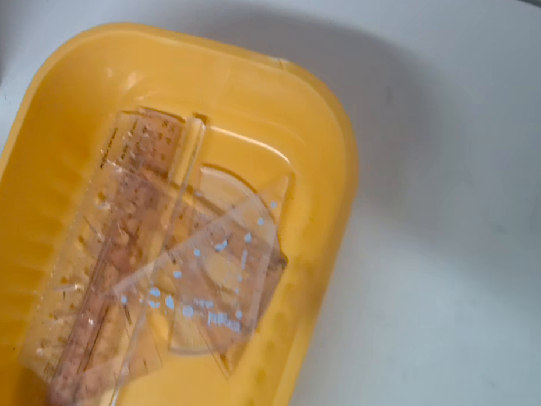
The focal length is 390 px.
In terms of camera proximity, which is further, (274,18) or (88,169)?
(274,18)

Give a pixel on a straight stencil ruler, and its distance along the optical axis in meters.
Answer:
[100, 274], 0.213 meters

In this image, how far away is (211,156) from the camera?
0.234m

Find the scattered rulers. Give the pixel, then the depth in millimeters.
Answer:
(148, 239), 219 millimeters

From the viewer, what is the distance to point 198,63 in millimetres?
192

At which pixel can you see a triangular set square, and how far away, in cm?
[196, 286], 21.9 cm

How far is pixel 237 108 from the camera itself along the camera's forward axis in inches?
8.63

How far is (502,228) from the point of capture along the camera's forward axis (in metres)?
0.236

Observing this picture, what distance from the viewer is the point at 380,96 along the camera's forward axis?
0.250 metres

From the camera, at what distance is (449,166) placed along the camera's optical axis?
24.2cm

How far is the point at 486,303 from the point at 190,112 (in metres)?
0.182

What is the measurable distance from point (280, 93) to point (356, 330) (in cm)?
12.2

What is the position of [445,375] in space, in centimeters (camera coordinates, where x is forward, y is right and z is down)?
(22.0, 8.5, 8.3)

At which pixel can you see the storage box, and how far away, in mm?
(342,153), 179 mm

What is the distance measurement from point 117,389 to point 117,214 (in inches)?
3.78

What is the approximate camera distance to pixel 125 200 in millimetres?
218

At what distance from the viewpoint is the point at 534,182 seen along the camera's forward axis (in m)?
0.242

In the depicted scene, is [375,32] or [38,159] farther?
[375,32]

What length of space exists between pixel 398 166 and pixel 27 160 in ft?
0.647

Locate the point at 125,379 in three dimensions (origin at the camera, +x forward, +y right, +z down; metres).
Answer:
(0.208, -0.084, 0.096)

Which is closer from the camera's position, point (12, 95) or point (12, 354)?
point (12, 354)

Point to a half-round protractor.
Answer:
(226, 196)
